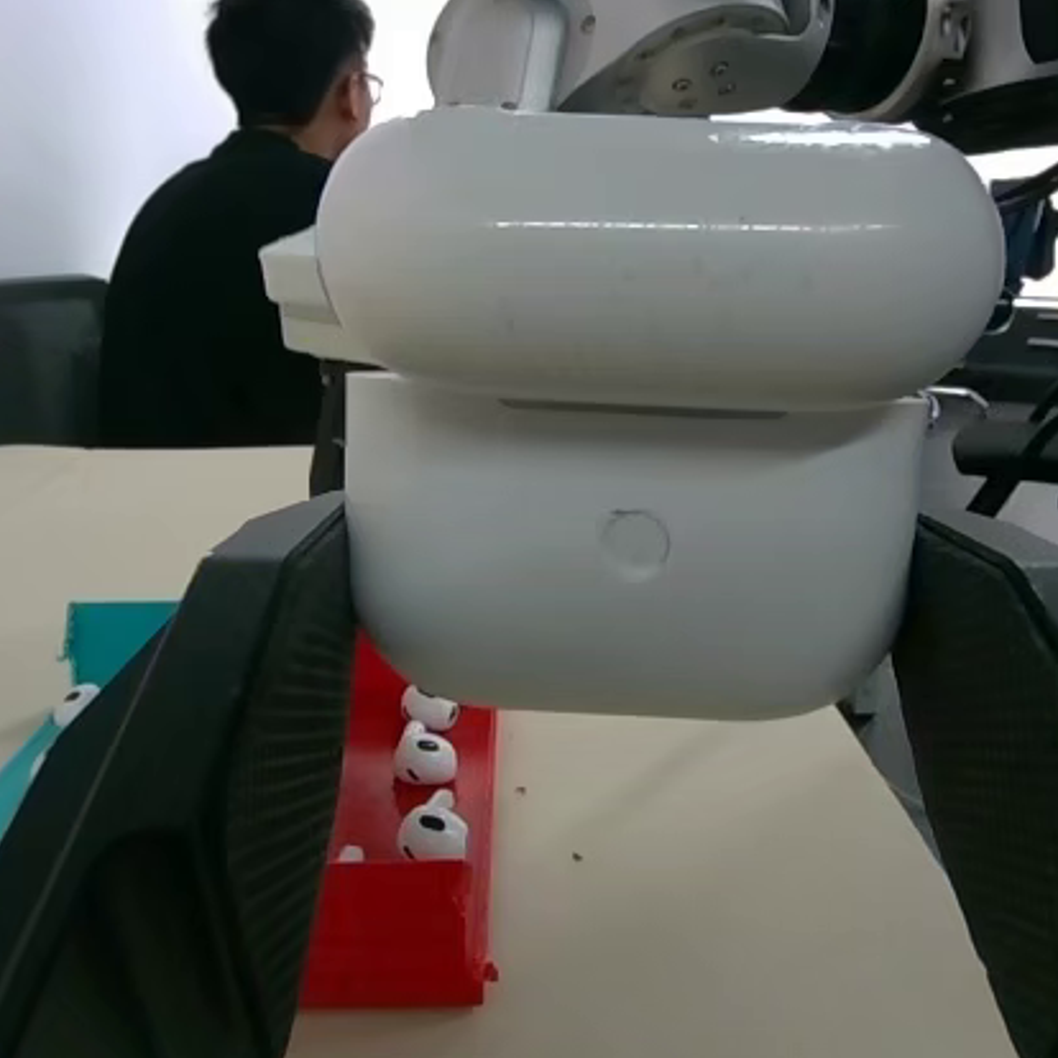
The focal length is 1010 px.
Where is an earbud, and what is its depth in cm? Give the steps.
Location: (428, 760)
Edges: (397, 746), (456, 771)
Span in the image = sqrt((456 - 397)^2 + (771 - 746)^2) = 64 px
Physical span: about 1.6 cm
Depth = focal length * physical span / span in the image = 1010 * 1.6 / 64 = 25.2 cm
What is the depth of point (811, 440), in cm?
8.1
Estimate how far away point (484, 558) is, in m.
0.084
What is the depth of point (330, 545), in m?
0.086
